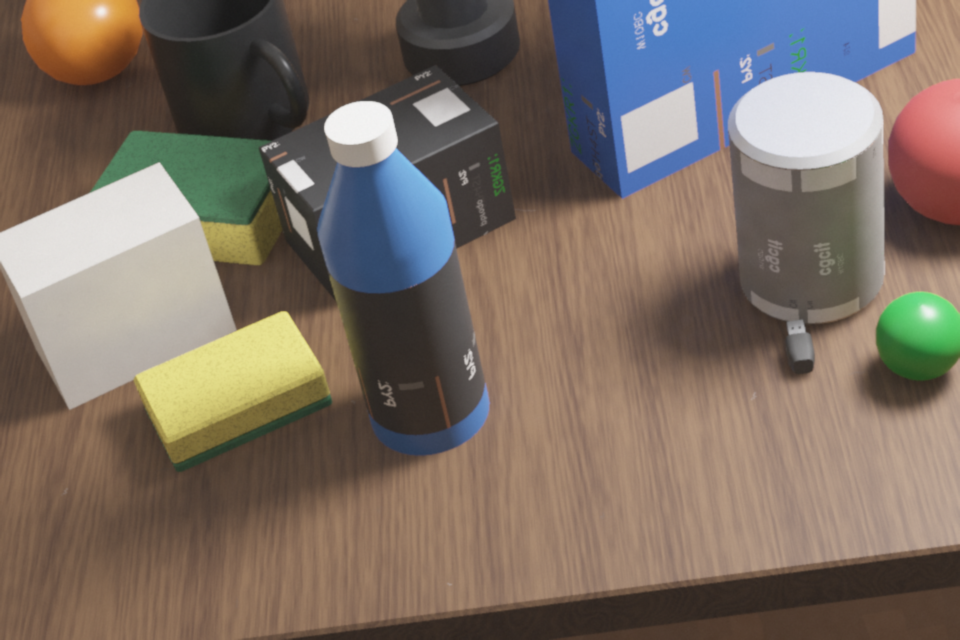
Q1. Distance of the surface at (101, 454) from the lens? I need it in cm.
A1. 97.2 cm.

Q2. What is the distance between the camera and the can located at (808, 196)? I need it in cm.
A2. 89.7 cm.

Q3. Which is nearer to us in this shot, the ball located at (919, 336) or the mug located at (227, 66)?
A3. The ball.

